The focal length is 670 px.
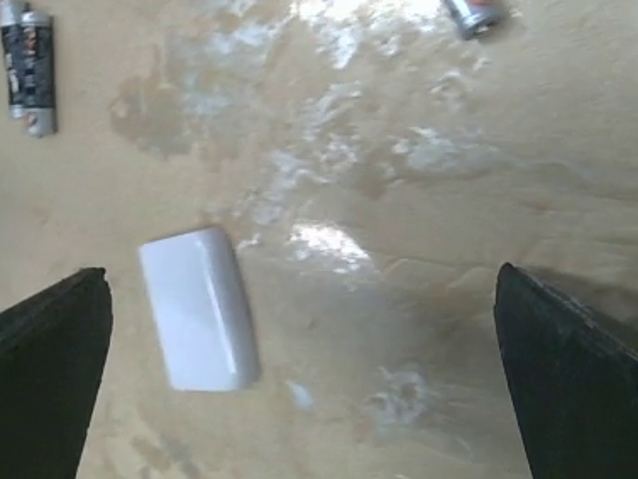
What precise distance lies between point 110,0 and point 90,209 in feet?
0.233

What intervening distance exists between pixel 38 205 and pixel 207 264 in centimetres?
9.0

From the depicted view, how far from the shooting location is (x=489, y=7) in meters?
0.141

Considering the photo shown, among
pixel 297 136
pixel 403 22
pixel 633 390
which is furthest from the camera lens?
pixel 297 136

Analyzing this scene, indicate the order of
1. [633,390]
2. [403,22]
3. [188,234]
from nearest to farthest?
[633,390] → [403,22] → [188,234]

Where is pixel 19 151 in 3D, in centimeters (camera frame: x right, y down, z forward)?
(-11.4, -3.4, 24.9)

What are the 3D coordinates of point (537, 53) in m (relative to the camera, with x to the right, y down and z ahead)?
(0.047, -0.040, 0.143)

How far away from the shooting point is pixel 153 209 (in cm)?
21.5

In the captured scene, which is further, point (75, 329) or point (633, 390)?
point (75, 329)

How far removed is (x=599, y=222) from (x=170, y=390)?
147 mm

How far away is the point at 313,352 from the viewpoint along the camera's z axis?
7.45 inches

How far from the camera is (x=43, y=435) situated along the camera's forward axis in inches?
4.39

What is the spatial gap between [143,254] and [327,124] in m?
0.080

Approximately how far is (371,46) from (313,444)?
0.368ft

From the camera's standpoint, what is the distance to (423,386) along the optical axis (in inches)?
6.77

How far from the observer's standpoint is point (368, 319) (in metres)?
0.178

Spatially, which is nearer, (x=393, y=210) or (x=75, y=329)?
(x=75, y=329)

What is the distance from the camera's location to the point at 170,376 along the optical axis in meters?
0.216

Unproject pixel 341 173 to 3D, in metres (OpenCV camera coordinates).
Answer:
(0.006, -0.017, 0.175)

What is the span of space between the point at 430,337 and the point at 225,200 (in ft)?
0.237

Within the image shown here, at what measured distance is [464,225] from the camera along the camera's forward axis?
15.9 centimetres

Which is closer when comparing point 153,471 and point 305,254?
point 305,254

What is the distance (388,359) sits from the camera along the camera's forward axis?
0.176 m
